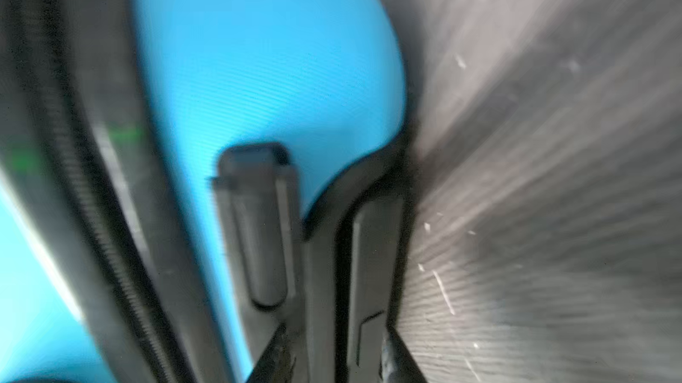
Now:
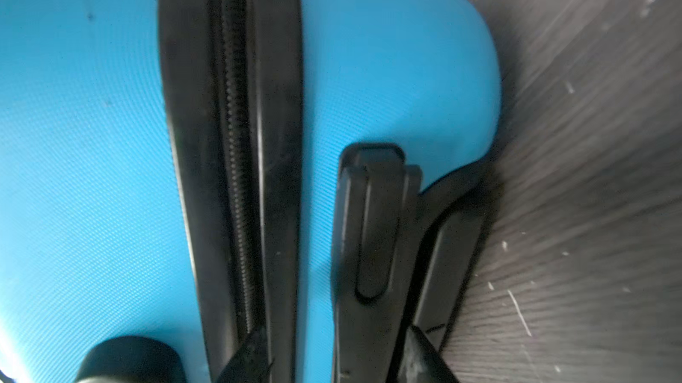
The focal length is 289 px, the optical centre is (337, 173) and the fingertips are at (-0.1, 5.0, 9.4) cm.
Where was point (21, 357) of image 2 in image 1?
out of view
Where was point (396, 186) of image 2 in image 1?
[269, 191]
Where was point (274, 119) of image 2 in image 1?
[118, 133]
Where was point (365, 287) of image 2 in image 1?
[262, 295]
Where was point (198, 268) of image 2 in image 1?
[77, 301]
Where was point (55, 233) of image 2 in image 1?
out of view
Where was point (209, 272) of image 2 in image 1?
[90, 304]
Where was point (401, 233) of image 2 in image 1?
[287, 238]
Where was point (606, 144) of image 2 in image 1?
[492, 120]
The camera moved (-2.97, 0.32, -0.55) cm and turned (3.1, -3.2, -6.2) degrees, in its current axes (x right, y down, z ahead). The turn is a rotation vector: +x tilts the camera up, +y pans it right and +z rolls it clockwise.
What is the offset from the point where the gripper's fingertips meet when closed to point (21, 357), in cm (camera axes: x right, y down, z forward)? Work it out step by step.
Same point in image 1: out of view, so can't triangulate
Depth ≈ 9.5 cm
Right of the camera ≈ -10.5 cm
Down from the camera ≈ 5.7 cm
Offset = (right, down, depth) - fingertips = (-10.5, 5.7, 9.5) - (-0.1, 5.0, 9.4) = (-10.4, 0.7, 0.1) cm
If I closed now, would that point be between the fingertips? no
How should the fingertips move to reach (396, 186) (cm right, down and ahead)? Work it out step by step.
Same point in image 1: (269, 191)
Lens distortion: small
Without the rotation = (269, 191) rotated by (-3.1, 3.2, 6.2) degrees = (283, 200)
Disparity in x = 283 - 396 = -113 px
Pixels from centre = 283 - 337 = -54 px
Depth = (focal length × move right - pixels from centre × move ahead) / disparity = (289 × (-2.97) - (-54) × (-0.55)) / (-113) = (-858.33 - 29.7) / (-113) = -888.03 / (-113) = 7.9 cm
Right of the camera = (x - centre x) × depth / focal length = (396 - 337) × 7.9 / 289 = 1.6 cm
Down from the camera = (y - centre y) × depth / focal length = (186 - 173) × 7.9 / 289 = 0.4 cm
Offset = (right, down, depth) - fingertips = (1.6, 0.4, 7.9) - (-0.1, 5.0, 9.4) = (1.7, -4.6, -1.5) cm
If I closed now, would that point be between the fingertips? no
